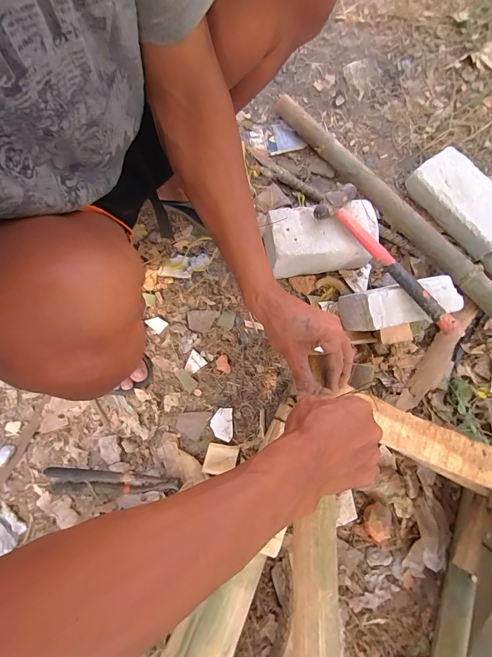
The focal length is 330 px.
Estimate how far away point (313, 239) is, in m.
0.592
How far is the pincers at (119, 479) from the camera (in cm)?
57.0
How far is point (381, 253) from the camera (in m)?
0.561
